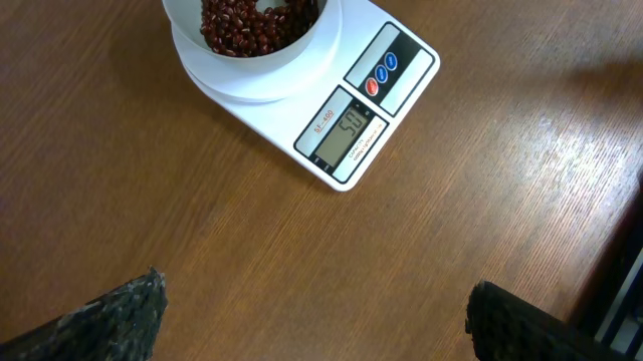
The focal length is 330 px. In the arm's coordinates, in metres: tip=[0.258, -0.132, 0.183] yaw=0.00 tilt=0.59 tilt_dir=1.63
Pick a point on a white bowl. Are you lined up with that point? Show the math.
White bowl: pixel (259, 63)
Where the gripper would land: (329, 247)
Offset right in the image ≈ -0.050 m
Offset up in the image ≈ 0.136 m
Image right, in the arm's axes = (cos(yaw), sin(yaw)) = (cos(0.00), sin(0.00)) = (1.000, 0.000)
Image up, in the arm's axes = (-sin(yaw), cos(yaw)) = (0.000, 1.000)
Move = offset right × image right + offset up × image up = -0.050 × (1.000, 0.000) + 0.136 × (0.000, 1.000) = (-0.050, 0.136) m
Goal = tip + move = (0.258, -0.132) + (-0.050, 0.136) = (0.208, 0.004) m
Distance to move = √((-0.050)² + 0.136²) = 0.145 m
Lined up (within 0.02 m)? 0.145 ≥ 0.02, so no
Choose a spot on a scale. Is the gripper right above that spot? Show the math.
Scale: pixel (327, 104)
Where the gripper would land: (329, 247)
Offset right in the image ≈ -0.003 m
Offset up in the image ≈ 0.122 m
Image right, in the arm's axes = (cos(yaw), sin(yaw)) = (cos(0.00), sin(0.00)) = (1.000, 0.000)
Image up, in the arm's axes = (-sin(yaw), cos(yaw)) = (0.000, 1.000)
Move = offset right × image right + offset up × image up = -0.003 × (1.000, 0.000) + 0.122 × (0.000, 1.000) = (-0.003, 0.122) m
Goal = tip + move = (0.258, -0.132) + (-0.003, 0.122) = (0.255, -0.010) m
Distance to move = √((-0.003)² + 0.122²) = 0.122 m
Lined up (within 0.02 m)? 0.122 ≥ 0.02, so no
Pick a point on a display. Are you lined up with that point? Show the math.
Display: pixel (349, 128)
Where the gripper would land: (329, 247)
Offset right in the image ≈ 0.016 m
Offset up in the image ≈ 0.102 m
Image right, in the arm's axes = (cos(yaw), sin(yaw)) = (cos(0.00), sin(0.00)) = (1.000, 0.000)
Image up, in the arm's axes = (-sin(yaw), cos(yaw)) = (0.000, 1.000)
Move = offset right × image right + offset up × image up = 0.016 × (1.000, 0.000) + 0.102 × (0.000, 1.000) = (0.016, 0.102) m
Goal = tip + move = (0.258, -0.132) + (0.016, 0.102) = (0.274, -0.030) m
Distance to move = √(0.016² + 0.102²) = 0.103 m
Lined up (within 0.02 m)? 0.103 ≥ 0.02, so no
